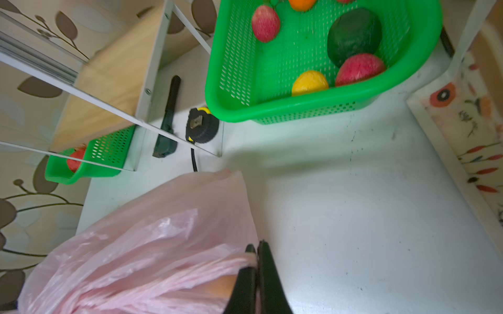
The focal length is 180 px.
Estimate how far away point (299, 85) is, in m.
0.24
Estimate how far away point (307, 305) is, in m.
0.21
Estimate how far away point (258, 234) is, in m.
0.27
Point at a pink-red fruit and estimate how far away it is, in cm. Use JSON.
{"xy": [266, 23], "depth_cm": 33.0}
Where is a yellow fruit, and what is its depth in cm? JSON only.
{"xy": [311, 82], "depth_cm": 23.2}
